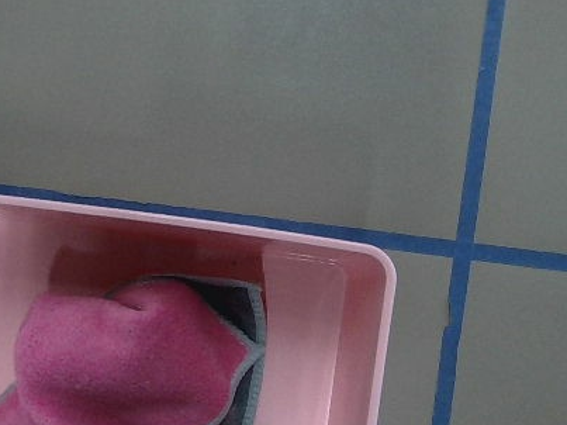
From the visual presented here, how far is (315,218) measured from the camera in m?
0.391

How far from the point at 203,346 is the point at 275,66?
0.171m

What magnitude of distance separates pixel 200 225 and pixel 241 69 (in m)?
0.139

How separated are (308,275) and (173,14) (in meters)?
0.178

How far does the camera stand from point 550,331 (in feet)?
1.278

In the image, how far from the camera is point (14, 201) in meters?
0.292

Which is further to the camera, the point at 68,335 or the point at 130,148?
the point at 130,148

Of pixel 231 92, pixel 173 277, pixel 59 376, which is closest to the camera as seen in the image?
pixel 59 376

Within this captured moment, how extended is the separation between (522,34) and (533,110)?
0.045 meters

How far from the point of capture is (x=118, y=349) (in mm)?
330

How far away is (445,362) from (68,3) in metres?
0.314

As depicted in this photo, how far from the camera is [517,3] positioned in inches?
15.69

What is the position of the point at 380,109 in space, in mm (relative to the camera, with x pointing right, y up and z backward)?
(57, 61, -395)

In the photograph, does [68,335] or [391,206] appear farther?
[391,206]

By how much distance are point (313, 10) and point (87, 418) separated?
0.269m

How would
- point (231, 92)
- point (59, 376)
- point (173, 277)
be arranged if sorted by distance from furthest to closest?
1. point (231, 92)
2. point (173, 277)
3. point (59, 376)

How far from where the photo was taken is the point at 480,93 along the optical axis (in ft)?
1.299

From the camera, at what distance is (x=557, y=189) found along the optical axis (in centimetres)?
39.3

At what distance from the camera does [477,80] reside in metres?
0.396

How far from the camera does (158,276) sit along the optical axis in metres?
0.369

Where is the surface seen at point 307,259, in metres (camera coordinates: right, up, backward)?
(0.014, -0.028, -0.385)

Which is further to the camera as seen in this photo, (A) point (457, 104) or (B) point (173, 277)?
(A) point (457, 104)

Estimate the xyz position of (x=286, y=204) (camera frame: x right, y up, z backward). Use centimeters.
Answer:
(0.1, 0.5, -39.2)
